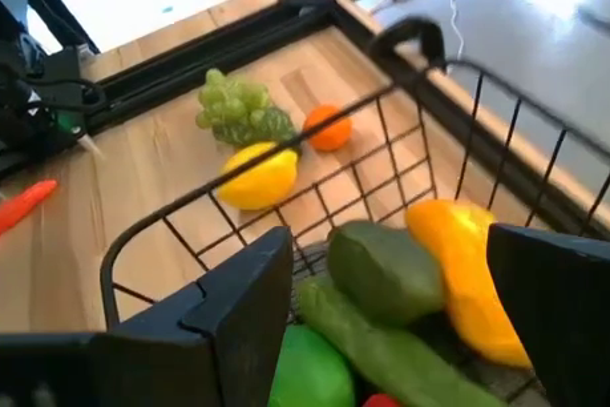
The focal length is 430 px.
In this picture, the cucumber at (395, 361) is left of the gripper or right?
Right.
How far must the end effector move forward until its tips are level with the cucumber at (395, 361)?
8.6 centimeters.
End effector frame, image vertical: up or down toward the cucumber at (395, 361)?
Down.
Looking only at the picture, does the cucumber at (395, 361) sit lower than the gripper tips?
Yes.
